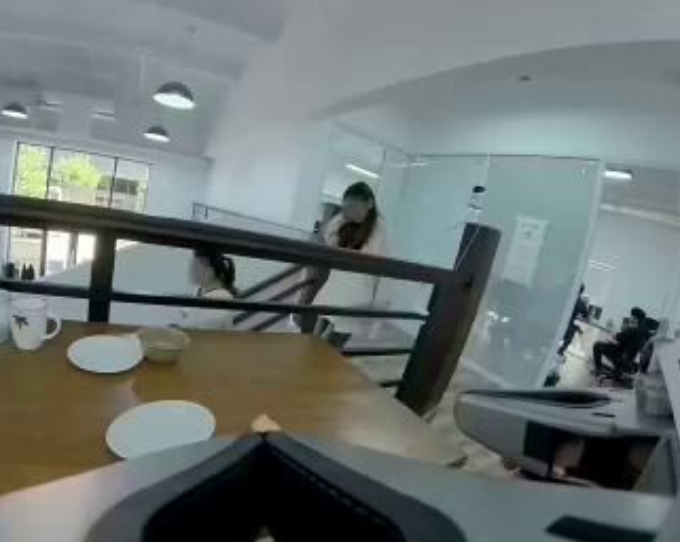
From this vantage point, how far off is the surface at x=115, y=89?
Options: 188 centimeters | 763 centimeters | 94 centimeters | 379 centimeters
379 centimeters
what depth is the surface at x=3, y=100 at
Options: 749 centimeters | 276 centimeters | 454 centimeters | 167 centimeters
276 centimeters
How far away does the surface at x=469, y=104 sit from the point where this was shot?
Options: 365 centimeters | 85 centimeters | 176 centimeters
365 centimeters
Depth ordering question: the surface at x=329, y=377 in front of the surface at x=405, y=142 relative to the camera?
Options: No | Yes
Yes
